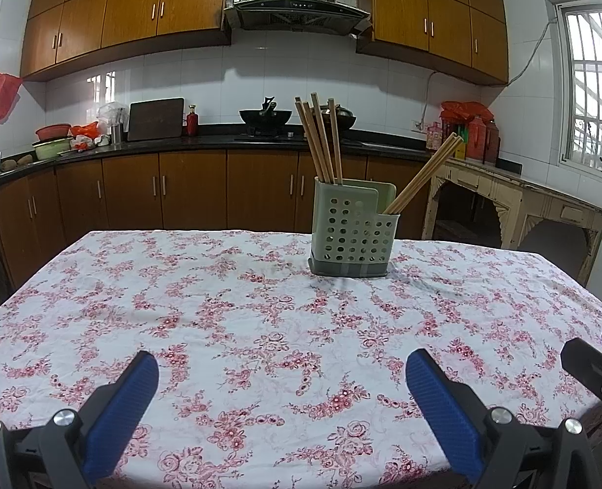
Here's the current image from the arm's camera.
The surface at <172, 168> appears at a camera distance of 1.509m.
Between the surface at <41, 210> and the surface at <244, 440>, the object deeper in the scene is the surface at <41, 210>.
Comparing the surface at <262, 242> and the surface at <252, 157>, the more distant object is the surface at <252, 157>.
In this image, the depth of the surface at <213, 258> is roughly 0.496m.
